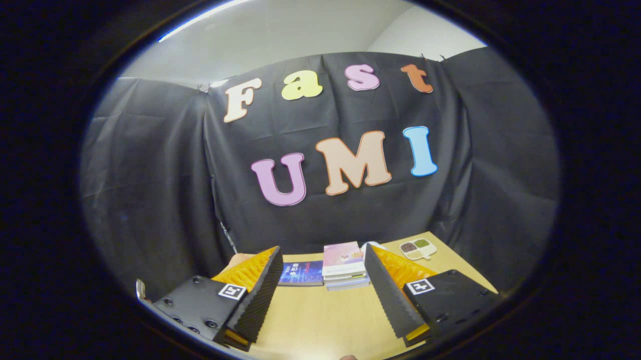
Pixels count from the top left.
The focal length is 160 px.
A string stretched from the spot at (449, 184) to the spot at (229, 195) would measure 1.312 meters.
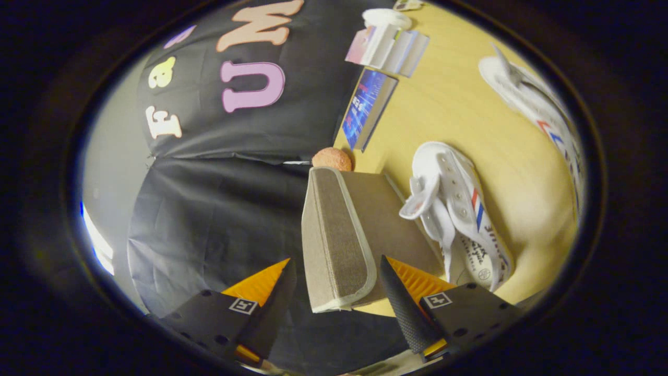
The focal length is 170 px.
A string stretched from the spot at (229, 198) to the spot at (199, 191) would measure 0.216 meters.
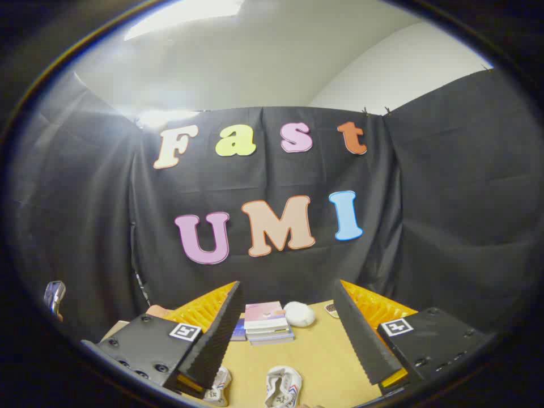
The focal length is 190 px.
A string stretched from the spot at (307, 311) to the spot at (321, 327) would measure 0.109 meters.
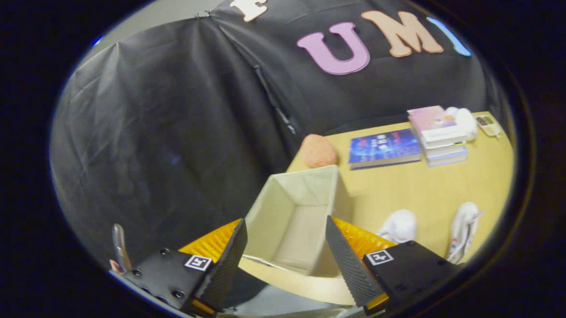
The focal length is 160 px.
A string stretched from the spot at (400, 121) to the spot at (191, 215) would measure 1.075 meters.
